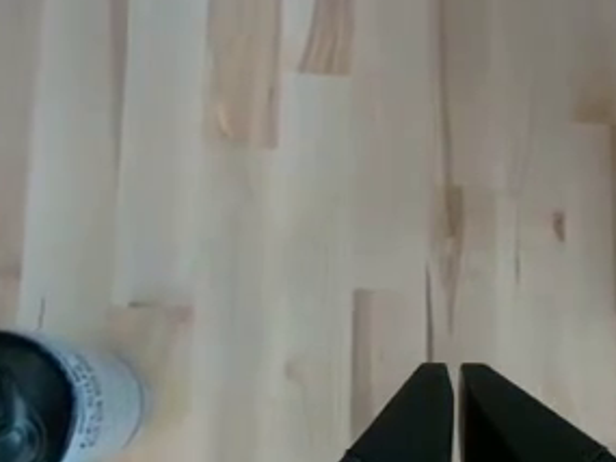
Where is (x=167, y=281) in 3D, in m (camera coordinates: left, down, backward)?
(0.076, 0.029, -0.399)

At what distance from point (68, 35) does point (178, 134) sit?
8.4 cm

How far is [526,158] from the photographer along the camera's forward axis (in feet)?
1.403

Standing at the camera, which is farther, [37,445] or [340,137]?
[340,137]

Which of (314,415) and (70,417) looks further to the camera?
(314,415)

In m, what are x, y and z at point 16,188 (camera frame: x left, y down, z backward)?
(0.156, -0.022, -0.405)

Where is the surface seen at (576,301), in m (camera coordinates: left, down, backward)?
(-0.164, 0.042, -0.410)

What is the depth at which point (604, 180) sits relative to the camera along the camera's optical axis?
428 millimetres

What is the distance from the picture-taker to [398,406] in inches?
3.33

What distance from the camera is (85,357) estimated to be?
270mm

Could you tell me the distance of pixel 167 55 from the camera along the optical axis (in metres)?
0.427

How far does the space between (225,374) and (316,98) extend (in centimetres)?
17.0

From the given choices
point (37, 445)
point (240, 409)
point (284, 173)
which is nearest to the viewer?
point (37, 445)

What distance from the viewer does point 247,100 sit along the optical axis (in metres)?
0.424

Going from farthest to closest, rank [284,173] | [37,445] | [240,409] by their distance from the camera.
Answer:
[284,173] > [240,409] > [37,445]

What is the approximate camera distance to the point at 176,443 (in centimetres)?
38.1

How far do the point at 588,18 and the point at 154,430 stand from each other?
0.370 metres

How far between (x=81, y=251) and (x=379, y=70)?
0.662 ft

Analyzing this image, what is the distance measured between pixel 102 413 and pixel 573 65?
35.1 cm

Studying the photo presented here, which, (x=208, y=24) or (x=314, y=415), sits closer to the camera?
(x=314, y=415)

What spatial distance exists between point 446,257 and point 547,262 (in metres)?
0.064

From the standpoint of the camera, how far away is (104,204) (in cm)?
40.6

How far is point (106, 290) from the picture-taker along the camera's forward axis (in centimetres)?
39.6
